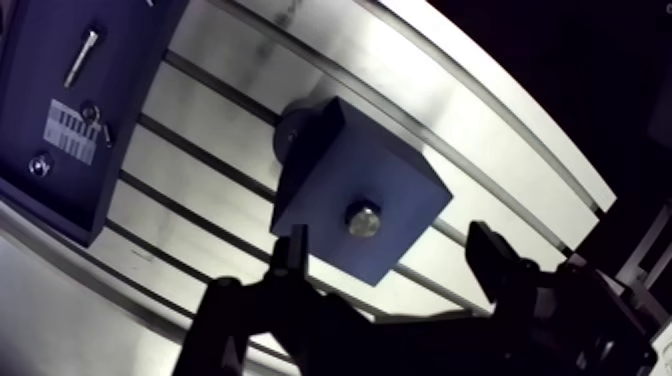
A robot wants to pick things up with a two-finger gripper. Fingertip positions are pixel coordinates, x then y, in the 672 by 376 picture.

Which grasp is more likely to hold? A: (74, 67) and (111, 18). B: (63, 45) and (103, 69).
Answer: B

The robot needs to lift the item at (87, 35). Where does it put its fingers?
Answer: [[67, 37], [108, 66]]

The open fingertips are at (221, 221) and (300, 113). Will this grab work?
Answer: No

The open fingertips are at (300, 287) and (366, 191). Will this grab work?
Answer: No

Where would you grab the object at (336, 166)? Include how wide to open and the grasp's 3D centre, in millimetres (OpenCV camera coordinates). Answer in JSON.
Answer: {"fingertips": [[302, 239], [391, 123]], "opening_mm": 90, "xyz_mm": [14, -4, 224]}

